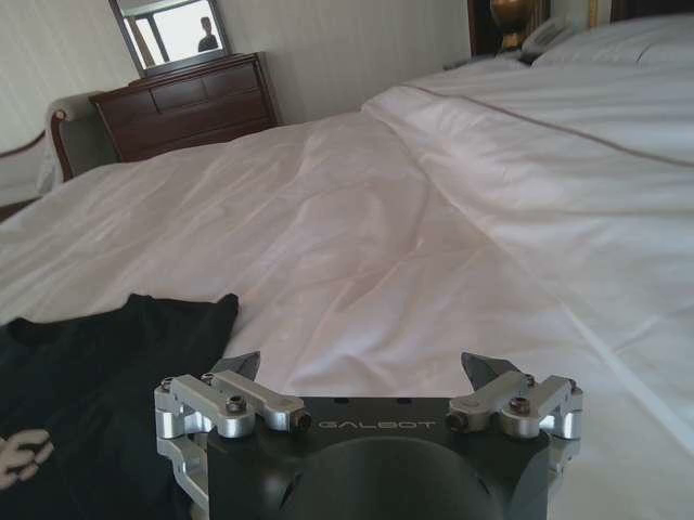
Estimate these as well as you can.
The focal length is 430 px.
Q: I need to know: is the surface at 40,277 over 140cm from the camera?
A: No.
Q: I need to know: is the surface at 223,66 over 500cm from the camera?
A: No.
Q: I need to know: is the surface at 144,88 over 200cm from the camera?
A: Yes.
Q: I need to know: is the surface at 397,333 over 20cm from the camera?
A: Yes.
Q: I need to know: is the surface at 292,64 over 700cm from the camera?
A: No.
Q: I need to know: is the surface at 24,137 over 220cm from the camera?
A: Yes.
